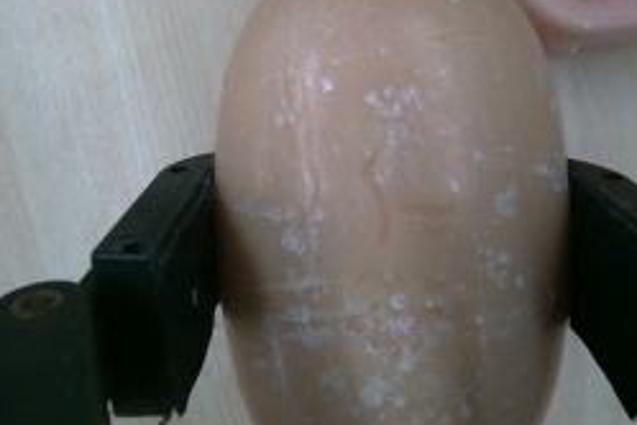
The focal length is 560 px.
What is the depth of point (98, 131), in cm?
15.7
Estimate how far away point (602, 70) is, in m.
0.163
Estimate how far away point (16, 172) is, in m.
0.156
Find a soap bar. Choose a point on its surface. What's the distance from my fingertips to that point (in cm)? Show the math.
Where the fingertips would meet: at (375, 183), depth ≈ 11.2 cm
Soap bar: at (390, 154), depth ≈ 7.2 cm
Forward = object depth - fingertip depth = 7.2 - 11.2 = -4.0 cm
Right of the fingertips ≈ -0.1 cm
Down from the fingertips ≈ -0.6 cm
Distance = √(forward² + right² + down²) = √((-4.0)² + (-0.1)² + (-0.6)²) = 4.0 cm
